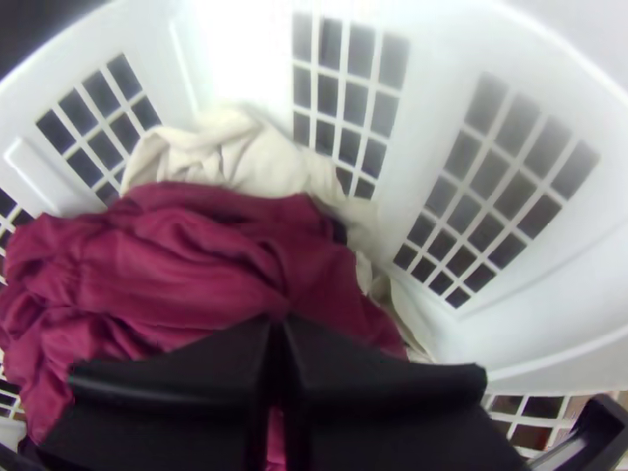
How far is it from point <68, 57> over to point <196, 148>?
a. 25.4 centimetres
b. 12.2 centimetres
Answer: b
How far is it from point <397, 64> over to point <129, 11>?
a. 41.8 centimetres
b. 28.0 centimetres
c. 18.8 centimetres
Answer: c
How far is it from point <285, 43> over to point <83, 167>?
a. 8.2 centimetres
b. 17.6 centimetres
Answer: b
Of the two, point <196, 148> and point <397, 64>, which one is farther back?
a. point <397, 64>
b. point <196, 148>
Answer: b
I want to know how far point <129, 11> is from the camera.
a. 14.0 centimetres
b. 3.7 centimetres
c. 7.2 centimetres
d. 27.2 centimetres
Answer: a
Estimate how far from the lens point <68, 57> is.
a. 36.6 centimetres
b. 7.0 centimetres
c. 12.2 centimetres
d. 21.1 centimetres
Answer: c
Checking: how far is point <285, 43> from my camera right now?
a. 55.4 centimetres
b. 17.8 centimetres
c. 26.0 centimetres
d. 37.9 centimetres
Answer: b
